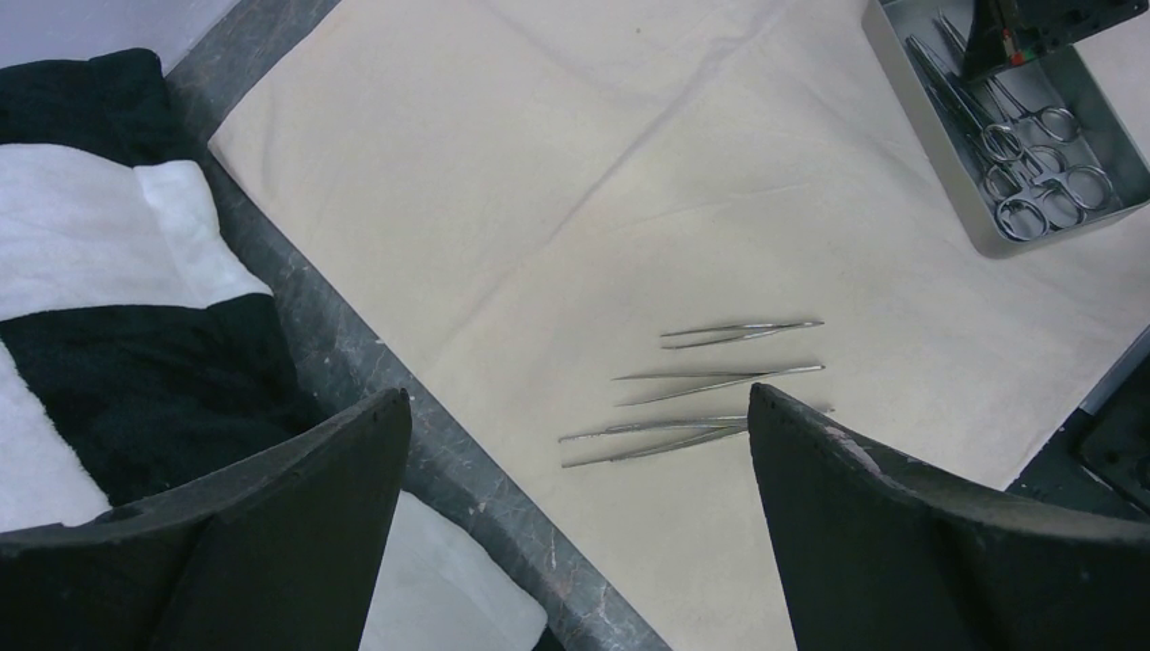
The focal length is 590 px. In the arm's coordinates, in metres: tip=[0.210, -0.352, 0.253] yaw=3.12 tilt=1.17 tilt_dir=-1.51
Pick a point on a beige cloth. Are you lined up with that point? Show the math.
Beige cloth: pixel (564, 176)
Going straight down, the gripper lands at: (652, 454)
Error right in the image: about -0.055 m
Error up in the image: about 0.198 m
Image right, in the arm's axes = (cos(yaw), sin(yaw)) = (cos(3.12), sin(3.12)) = (-1.000, 0.022)
Image up, in the arm's axes = (-sin(yaw), cos(yaw)) = (-0.022, -1.000)
Move = error right * image right + error up * image up = -0.055 * (-1.000, 0.022) + 0.198 * (-0.022, -1.000) = (0.051, -0.199) m
Target = tip + move = (0.210, -0.352) + (0.051, -0.199) = (0.261, -0.551) m
Length of the move = sqrt(0.051^2 + (-0.199)^2) = 0.205 m
Lined up (within 0.02 m)? 0.205 >= 0.02, so no
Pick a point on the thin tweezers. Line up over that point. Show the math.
Thin tweezers: pixel (749, 331)
Going straight down, the gripper lands at: (652, 454)
Error right in the image: about 0.064 m
Error up in the image: about 0.076 m
Image right, in the arm's axes = (cos(yaw), sin(yaw)) = (cos(3.12), sin(3.12)) = (-1.000, 0.022)
Image up, in the arm's axes = (-sin(yaw), cos(yaw)) = (-0.022, -1.000)
Move = error right * image right + error up * image up = 0.064 * (-1.000, 0.022) + 0.076 * (-0.022, -1.000) = (-0.066, -0.075) m
Target = tip + move = (0.210, -0.352) + (-0.066, -0.075) = (0.144, -0.427) m
Length of the move = sqrt((-0.066)^2 + (-0.075)^2) = 0.100 m
Lined up before the move (within 0.02 m)? 0.100 >= 0.02, so no
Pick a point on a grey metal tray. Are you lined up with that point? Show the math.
Grey metal tray: pixel (1051, 82)
Going straight down, the gripper lands at: (652, 454)
Error right in the image: about 0.266 m
Error up in the image: about 0.228 m
Image right, in the arm's axes = (cos(yaw), sin(yaw)) = (cos(3.12), sin(3.12)) = (-1.000, 0.022)
Image up, in the arm's axes = (-sin(yaw), cos(yaw)) = (-0.022, -1.000)
Move = error right * image right + error up * image up = 0.266 * (-1.000, 0.022) + 0.228 * (-0.022, -1.000) = (-0.271, -0.222) m
Target = tip + move = (0.210, -0.352) + (-0.271, -0.222) = (-0.061, -0.574) m
Length of the move = sqrt((-0.271)^2 + (-0.222)^2) = 0.350 m
Lined up (within 0.02 m)? 0.350 >= 0.02, so no
